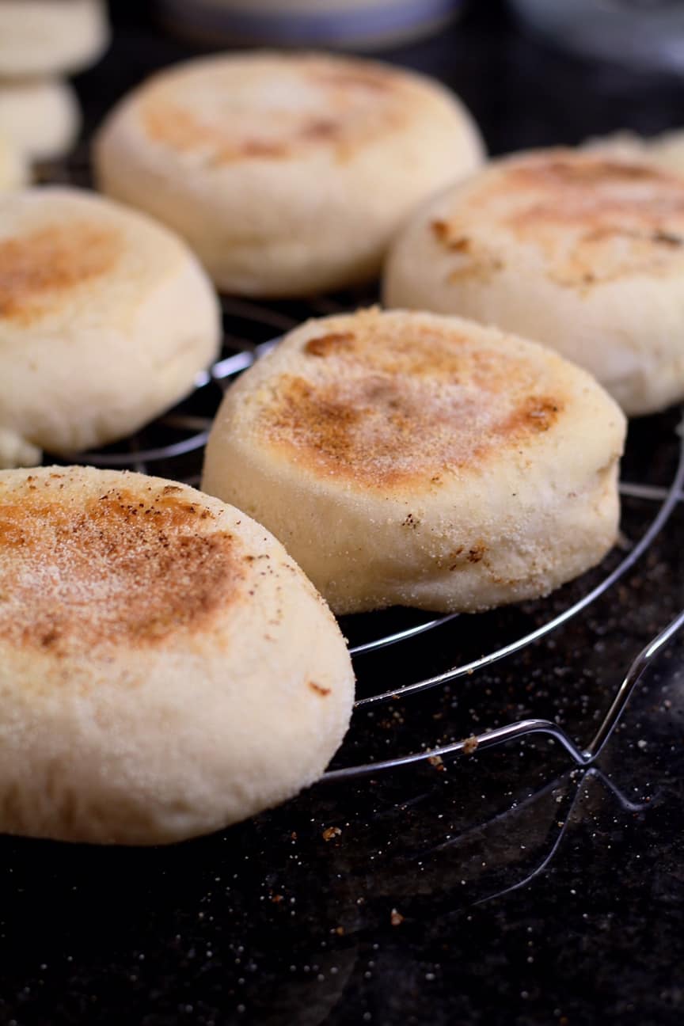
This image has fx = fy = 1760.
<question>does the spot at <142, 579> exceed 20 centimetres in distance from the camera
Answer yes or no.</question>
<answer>Yes.</answer>
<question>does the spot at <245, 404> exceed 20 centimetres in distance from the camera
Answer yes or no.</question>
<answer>Yes.</answer>
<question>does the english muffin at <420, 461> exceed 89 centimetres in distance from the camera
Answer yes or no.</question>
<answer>No.</answer>
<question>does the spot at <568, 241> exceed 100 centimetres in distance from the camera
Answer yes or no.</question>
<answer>No.</answer>
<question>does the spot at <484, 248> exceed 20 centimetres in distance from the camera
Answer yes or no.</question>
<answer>Yes.</answer>
